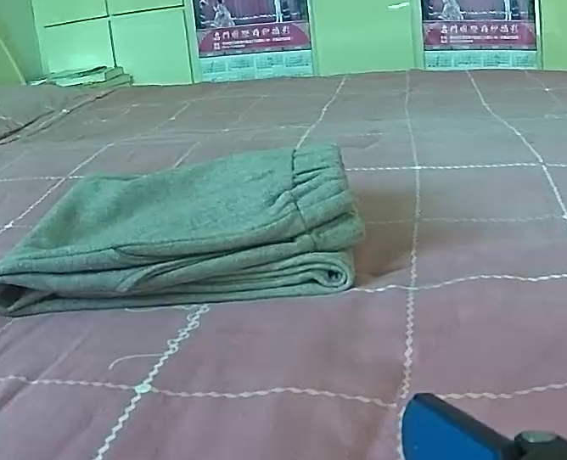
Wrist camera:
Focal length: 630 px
How far into the scene is pixel (232, 92), counting from the camera, in feet?
=> The camera is 4.4 feet from pixel (232, 92).
Can you tell how far pixel (386, 61) is from the camera, in feet?
=> Somewhere near 6.5 feet.
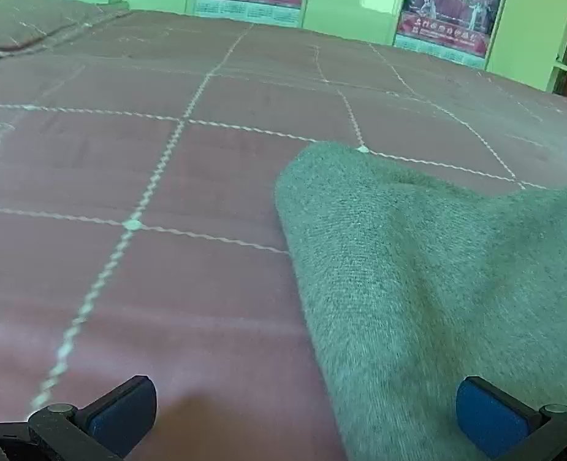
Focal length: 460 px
How far into the scene is pixel (200, 284), counting from the camera, in feet?
=> The camera is 0.7 feet from pixel (200, 284).
Can you tell how far pixel (542, 51) is from the camera, in feet?
=> Somewhere near 5.2 feet.
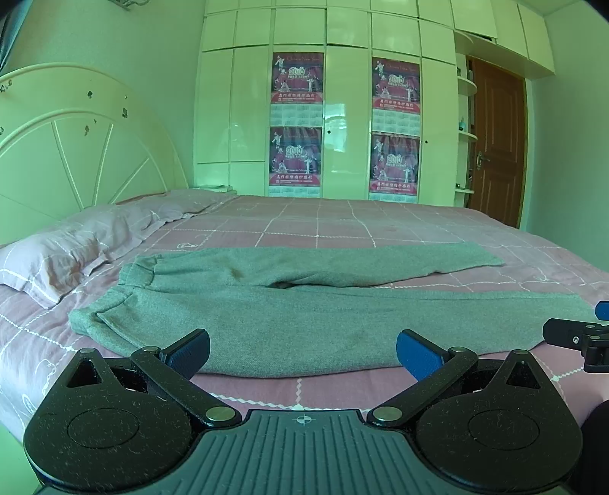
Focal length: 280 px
How far into the scene is pixel (172, 128), counting from the camera, in feet?
=> The camera is 5.0 feet from pixel (172, 128).
Can you tell how far pixel (241, 342) is from the camera, in feet?
=> Somewhere near 1.0 feet.
